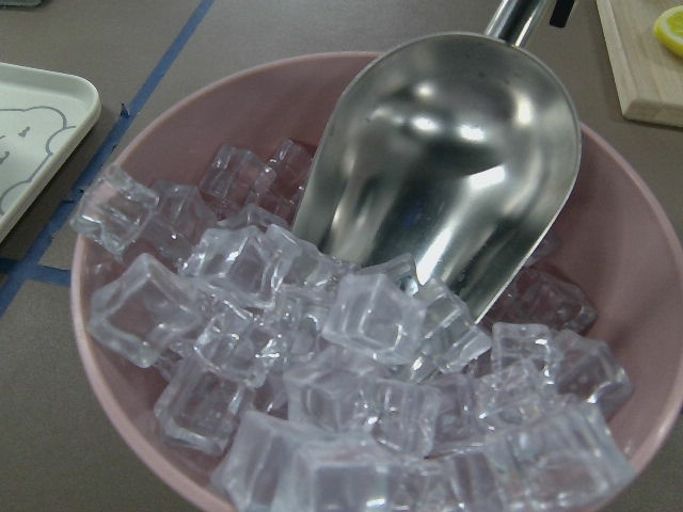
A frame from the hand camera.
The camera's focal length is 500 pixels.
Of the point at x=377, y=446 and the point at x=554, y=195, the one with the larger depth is the point at x=554, y=195.
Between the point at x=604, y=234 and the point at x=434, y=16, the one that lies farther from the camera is the point at x=434, y=16.
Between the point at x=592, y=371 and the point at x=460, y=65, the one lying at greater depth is the point at x=460, y=65.
